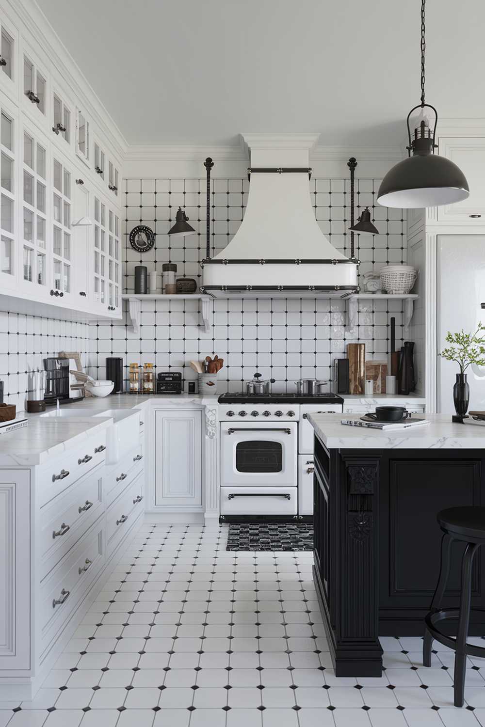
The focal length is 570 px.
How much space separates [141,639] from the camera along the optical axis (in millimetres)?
2395

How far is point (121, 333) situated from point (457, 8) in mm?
3163

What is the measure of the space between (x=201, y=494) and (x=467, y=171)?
9.84ft

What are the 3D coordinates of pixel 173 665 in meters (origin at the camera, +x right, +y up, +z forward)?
(-0.27, -1.17, 2.19)

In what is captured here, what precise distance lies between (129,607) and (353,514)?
127 cm

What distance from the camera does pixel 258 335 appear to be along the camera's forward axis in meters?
4.62

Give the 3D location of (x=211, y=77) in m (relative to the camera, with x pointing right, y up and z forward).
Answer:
(-0.18, 1.69, 3.35)

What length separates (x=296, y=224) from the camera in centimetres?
411

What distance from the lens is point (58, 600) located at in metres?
2.22

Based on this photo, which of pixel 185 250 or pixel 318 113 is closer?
pixel 318 113

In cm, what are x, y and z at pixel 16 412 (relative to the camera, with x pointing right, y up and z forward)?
(-120, -26, 300)

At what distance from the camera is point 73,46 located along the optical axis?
299 cm

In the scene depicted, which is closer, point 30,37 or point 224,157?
point 30,37

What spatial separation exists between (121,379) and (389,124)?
109 inches

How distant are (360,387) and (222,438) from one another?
1.22 m

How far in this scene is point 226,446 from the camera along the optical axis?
4023mm

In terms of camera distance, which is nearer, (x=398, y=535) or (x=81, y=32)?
(x=398, y=535)

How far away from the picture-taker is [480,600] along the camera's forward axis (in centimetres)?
231

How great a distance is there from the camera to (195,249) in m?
4.60

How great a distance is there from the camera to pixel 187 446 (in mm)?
4102

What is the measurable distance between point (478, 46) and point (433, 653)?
2975mm

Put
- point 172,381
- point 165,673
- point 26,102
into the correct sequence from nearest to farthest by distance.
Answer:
point 165,673 → point 26,102 → point 172,381

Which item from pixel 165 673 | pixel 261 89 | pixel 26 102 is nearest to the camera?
pixel 165 673
